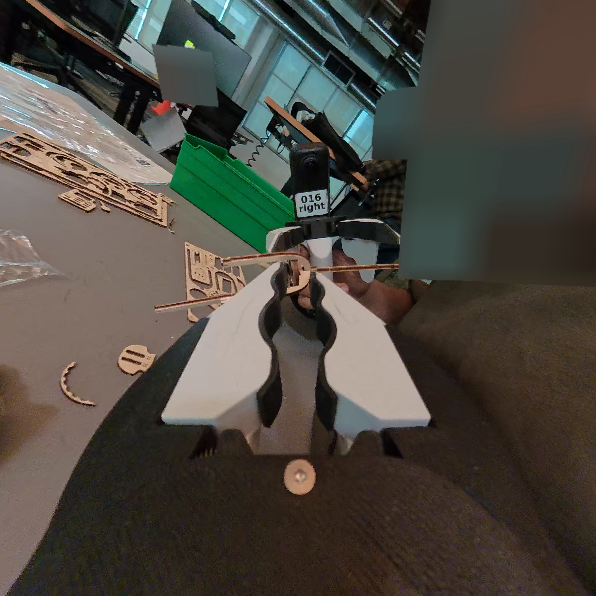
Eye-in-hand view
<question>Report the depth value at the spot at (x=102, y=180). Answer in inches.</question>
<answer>approximately 14.7in</answer>
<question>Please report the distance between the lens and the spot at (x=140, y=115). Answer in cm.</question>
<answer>approximately 270.7cm</answer>
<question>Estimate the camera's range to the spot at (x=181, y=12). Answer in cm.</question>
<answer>approximately 474.1cm</answer>
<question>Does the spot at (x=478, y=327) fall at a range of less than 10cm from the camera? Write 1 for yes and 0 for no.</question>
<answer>0</answer>
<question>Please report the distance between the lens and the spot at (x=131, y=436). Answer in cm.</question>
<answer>approximately 6.1cm</answer>
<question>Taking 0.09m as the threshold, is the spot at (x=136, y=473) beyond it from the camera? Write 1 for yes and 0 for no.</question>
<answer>0</answer>
